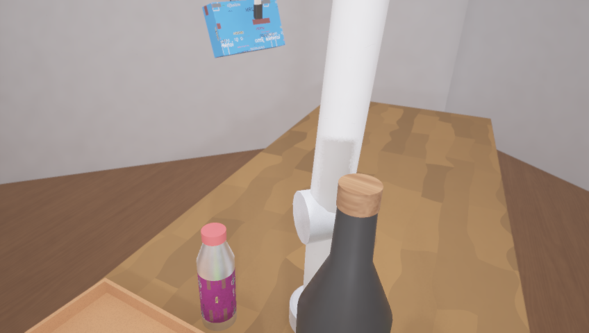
1. Camera distance of the bottle at (217, 279)?
A: 46.6 cm B: 151.8 cm C: 274.1 cm D: 84.1 cm
A
2. Camera distance of the point at (112, 288)?
A: 21.2 cm B: 54.2 cm C: 33.9 cm
B
3. Camera distance of the point at (354, 224)?
A: 13.4 cm B: 25.3 cm
B
4. Camera distance of the box at (242, 27)?
A: 75.5 cm B: 40.7 cm
A
5. Camera distance of the point at (134, 130)?
A: 274.0 cm B: 159.9 cm
A
6. Camera distance of the point at (83, 296)?
A: 25.4 cm B: 52.0 cm
B
7. depth check: the point at (123, 203) vs the point at (85, 286), which is farther
A: the point at (123, 203) B: the point at (85, 286)
A
